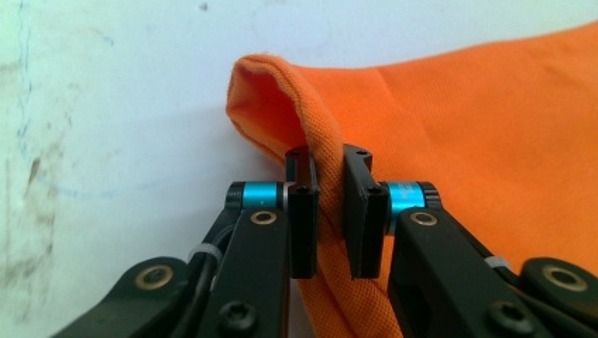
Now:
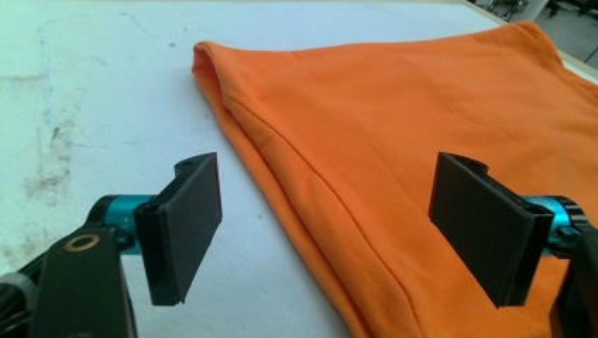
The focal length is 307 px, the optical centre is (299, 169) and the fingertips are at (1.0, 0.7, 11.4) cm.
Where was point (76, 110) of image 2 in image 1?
[67, 125]
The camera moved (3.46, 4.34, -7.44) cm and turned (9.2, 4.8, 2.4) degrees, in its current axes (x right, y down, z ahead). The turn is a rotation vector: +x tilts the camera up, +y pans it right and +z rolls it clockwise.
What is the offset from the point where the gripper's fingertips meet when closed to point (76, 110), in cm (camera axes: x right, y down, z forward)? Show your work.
Same point in image 1: (67, 125)
Lens distortion: small
Corrected for the turn = (67, 125) rotated by (-9.2, -4.8, -2.4) degrees = (25, 184)
Parallax in y = 184 − 110 = 74 px
Pixels from centre = 184 − 169 = 15 px
Depth = (focal length × move down − pixels from centre × move ahead) / parallax = (307 × 4.34 − 15 × (-7.44)) / 74 = (1332.38 − (-111.6)) / 74 = 1443.98 / 74 = 19.5 cm
Right of the camera = (x − centre x) × depth / focal length = (76 − 299) × 19.5 / 307 = -14.2 cm
Down from the camera = (y − centre y) × depth / focal length = (110 − 169) × 19.5 / 307 = -3.7 cm
Offset = (right, down, depth) − fingertips = (-14.2, -3.7, 19.5) − (1.0, 0.7, 11.4) = (-15.2, -4.4, 8.1) cm
Between the fingers? no
